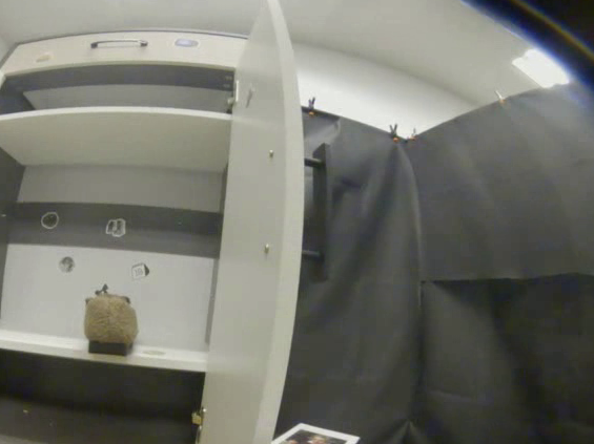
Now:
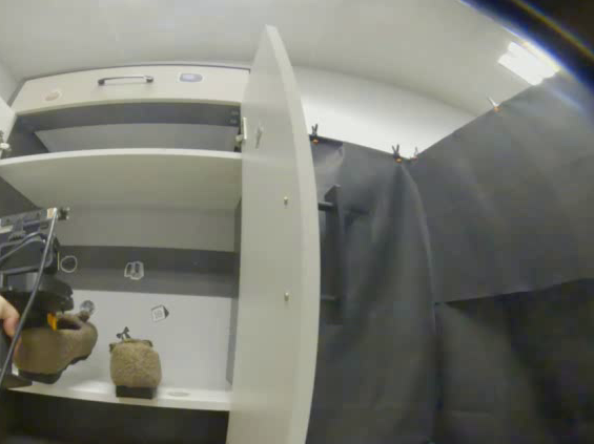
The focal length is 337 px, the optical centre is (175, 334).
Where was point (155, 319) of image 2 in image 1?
[134, 277]
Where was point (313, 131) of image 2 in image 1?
[310, 103]
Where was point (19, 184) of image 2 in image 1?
[3, 141]
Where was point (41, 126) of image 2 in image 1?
[30, 87]
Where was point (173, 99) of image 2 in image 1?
[167, 62]
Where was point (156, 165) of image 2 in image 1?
[143, 123]
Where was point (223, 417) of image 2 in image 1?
[198, 378]
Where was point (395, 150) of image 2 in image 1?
[393, 129]
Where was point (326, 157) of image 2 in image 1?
[321, 130]
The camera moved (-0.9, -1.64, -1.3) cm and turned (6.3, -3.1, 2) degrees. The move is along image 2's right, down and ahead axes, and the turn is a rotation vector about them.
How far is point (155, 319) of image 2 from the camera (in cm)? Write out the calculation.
In image 1: (134, 277)
Lens distortion: too large to triangulate
Estimated depth ≈ 75.4 cm
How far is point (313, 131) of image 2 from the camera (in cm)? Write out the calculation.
In image 1: (310, 103)
Lens distortion: too large to triangulate
Estimated depth ≈ 100.7 cm
